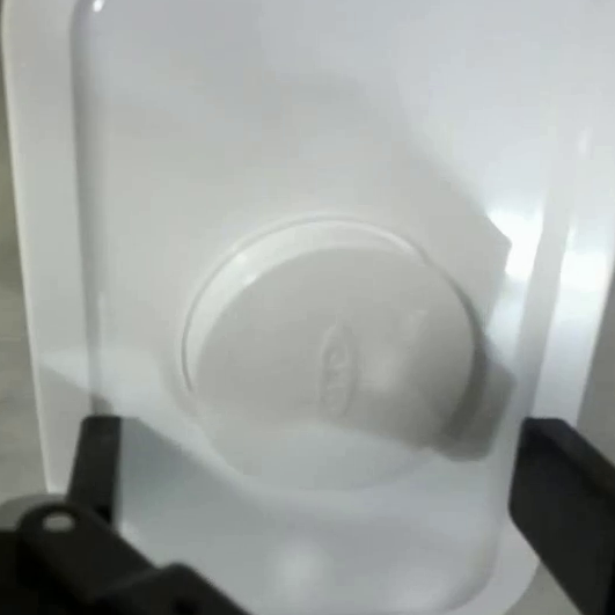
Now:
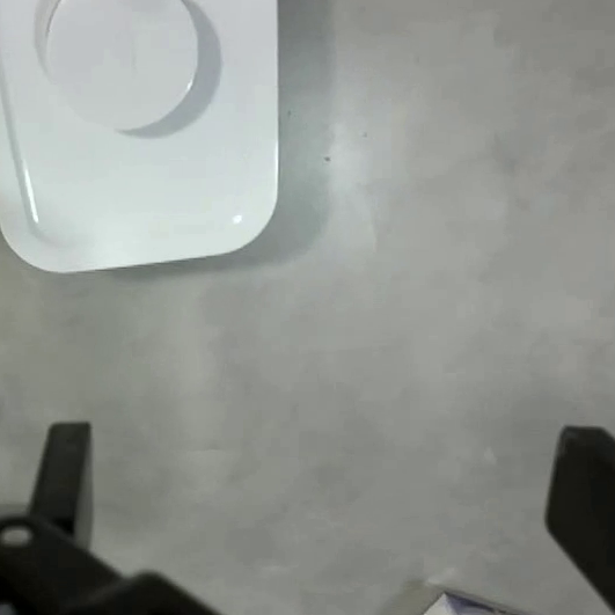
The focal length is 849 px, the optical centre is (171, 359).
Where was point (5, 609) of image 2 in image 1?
on the gripper
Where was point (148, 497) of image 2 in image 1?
hidden
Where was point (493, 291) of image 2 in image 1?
out of view
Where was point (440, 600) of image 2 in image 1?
out of view
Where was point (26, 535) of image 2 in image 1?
on the gripper
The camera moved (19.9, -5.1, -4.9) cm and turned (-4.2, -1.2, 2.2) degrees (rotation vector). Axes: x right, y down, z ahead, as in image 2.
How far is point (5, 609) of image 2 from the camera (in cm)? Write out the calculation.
Same point in image 1: it moves with the camera, so can't triangulate
Depth by eye ≈ 10.8 cm
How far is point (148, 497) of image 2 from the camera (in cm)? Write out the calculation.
Same point in image 1: hidden, so can't triangulate
Depth by eye ≈ 44.0 cm
